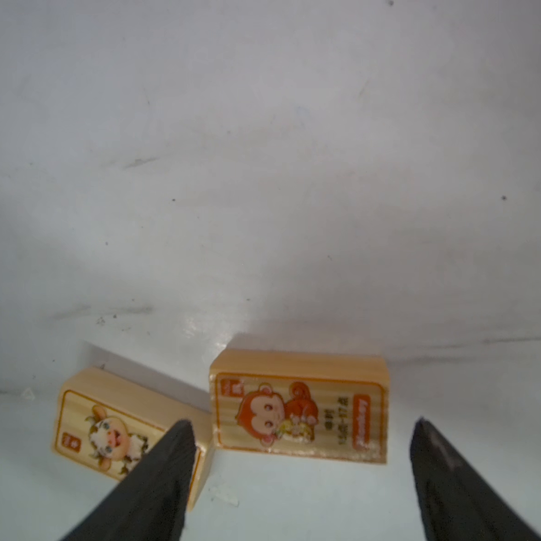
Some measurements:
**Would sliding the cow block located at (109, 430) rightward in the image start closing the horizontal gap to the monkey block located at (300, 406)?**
yes

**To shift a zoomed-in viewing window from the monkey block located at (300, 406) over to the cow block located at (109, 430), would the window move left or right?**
left

